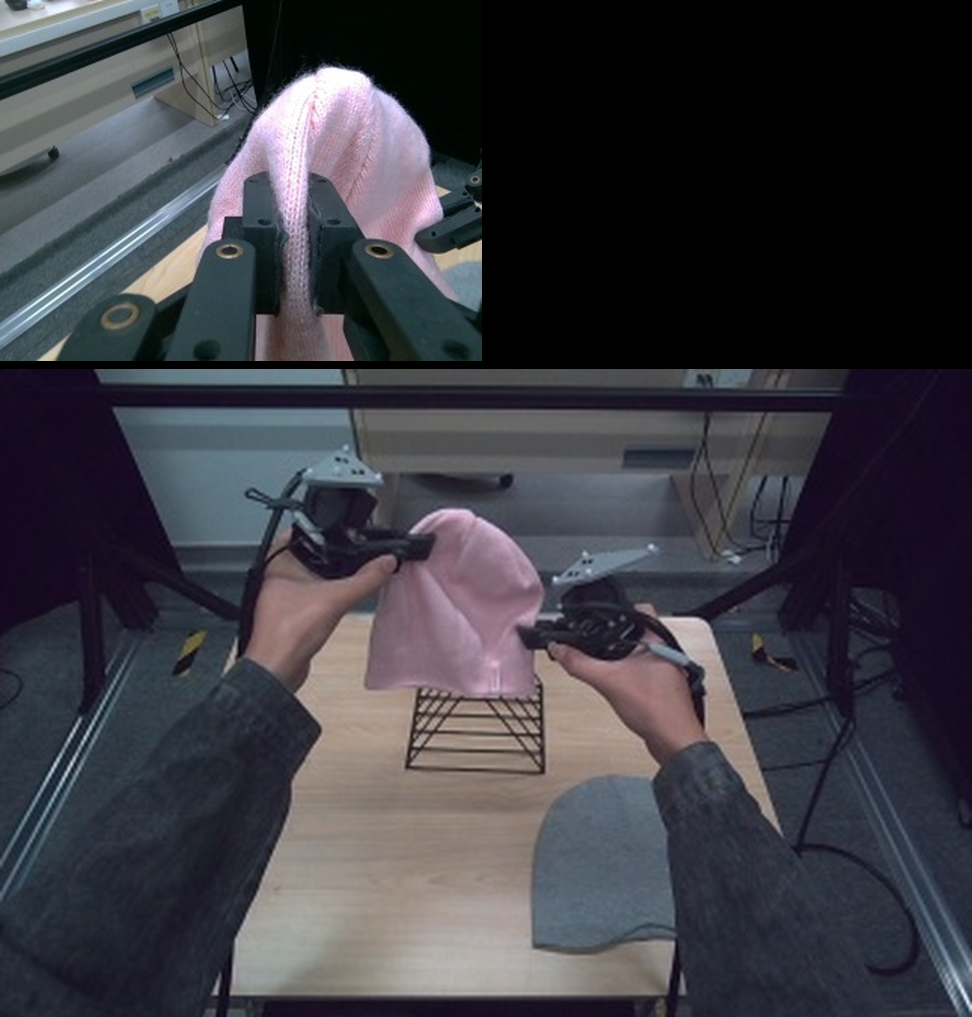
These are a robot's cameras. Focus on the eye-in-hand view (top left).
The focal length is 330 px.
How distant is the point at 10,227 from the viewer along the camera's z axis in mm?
1377

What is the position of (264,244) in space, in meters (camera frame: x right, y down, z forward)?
(0.006, 0.016, 0.080)

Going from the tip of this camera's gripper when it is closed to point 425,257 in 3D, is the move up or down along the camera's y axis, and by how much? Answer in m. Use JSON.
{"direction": "down", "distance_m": 0.040}

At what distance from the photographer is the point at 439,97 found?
1.196m

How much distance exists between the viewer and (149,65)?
1.386 meters

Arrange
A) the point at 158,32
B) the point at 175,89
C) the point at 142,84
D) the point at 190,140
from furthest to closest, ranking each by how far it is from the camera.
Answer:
the point at 175,89 > the point at 190,140 > the point at 142,84 > the point at 158,32

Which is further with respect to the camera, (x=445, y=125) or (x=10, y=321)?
(x=445, y=125)

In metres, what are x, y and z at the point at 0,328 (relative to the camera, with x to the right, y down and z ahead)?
(-0.767, 0.475, 1.064)

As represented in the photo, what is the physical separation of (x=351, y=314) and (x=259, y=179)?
0.158 ft

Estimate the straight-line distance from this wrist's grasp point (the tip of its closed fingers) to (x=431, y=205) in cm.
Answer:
12.6

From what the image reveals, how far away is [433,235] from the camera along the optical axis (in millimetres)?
192

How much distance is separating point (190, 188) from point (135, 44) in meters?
0.659

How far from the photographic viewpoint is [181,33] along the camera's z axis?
143.0 cm

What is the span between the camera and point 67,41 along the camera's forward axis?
3.622ft

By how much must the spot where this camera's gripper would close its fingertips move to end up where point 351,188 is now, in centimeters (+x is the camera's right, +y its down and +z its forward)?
(3.3, -0.4, 2.2)

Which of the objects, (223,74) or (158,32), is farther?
(223,74)

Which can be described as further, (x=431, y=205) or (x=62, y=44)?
(x=62, y=44)

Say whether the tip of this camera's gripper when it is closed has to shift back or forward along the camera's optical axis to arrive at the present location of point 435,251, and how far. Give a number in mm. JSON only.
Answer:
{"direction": "forward", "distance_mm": 80}

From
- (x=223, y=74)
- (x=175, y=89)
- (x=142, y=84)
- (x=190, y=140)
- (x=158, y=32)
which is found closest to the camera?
(x=158, y=32)

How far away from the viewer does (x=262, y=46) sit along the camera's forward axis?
1.535 meters

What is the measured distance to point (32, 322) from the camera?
106.9cm

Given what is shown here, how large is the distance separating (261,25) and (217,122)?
0.547m

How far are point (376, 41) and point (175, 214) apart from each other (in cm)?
104.3

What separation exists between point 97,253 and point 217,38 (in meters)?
1.107

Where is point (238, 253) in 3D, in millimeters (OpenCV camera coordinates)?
(0, 16, 70)

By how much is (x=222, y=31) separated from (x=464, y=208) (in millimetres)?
1587

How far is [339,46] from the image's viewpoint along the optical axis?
1.352m
